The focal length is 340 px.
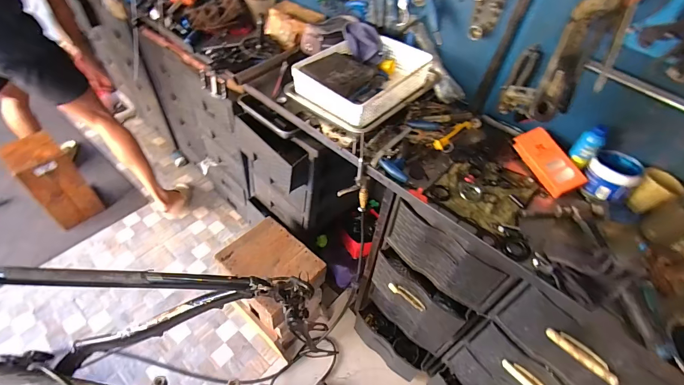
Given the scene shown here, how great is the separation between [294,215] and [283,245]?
157 mm

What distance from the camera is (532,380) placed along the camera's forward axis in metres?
0.84

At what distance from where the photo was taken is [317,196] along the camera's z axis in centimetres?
120.4

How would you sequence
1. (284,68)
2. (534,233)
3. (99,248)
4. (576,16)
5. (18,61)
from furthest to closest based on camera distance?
(99,248), (18,61), (284,68), (534,233), (576,16)

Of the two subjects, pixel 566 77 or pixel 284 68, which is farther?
pixel 284 68

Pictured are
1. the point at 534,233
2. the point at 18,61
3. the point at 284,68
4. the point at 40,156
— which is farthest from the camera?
the point at 40,156

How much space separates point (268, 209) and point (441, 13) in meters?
0.96

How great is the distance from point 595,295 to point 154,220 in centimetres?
174.7

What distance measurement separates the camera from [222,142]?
142.5 centimetres

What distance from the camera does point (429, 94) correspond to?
105.8cm

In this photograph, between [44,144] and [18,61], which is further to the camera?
[44,144]

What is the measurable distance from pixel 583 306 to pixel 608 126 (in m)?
0.46

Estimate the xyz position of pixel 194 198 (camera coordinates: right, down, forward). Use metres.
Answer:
(-0.773, 0.033, 1.764)

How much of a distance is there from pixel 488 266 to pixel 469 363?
0.47m

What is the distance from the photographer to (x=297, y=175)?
1.13 meters

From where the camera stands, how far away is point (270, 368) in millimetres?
1284

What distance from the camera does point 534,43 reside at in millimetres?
821

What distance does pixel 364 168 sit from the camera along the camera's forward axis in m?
0.85

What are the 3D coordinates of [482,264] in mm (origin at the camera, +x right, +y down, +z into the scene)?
(321, 165, 772)

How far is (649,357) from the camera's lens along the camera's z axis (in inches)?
23.40

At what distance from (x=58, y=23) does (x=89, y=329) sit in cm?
118.2

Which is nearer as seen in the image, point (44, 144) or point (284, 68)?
point (284, 68)

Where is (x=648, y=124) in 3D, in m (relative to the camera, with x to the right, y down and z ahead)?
(0.691, -0.152, 0.760)
